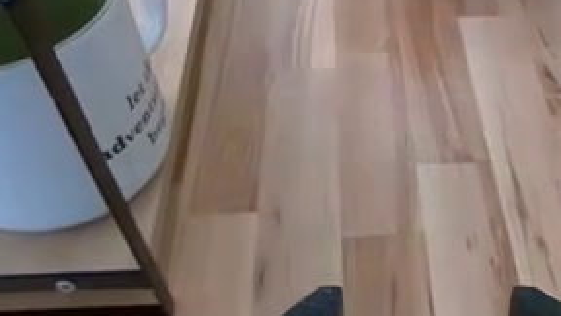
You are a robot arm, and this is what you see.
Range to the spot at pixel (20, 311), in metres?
0.315 m.
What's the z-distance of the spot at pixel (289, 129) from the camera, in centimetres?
38.7 cm.
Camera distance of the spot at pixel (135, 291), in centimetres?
30.4 cm.
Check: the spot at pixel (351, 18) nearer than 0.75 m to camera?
Yes.
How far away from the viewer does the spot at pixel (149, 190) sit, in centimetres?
30.1 cm.
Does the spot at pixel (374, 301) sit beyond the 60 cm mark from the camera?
No.
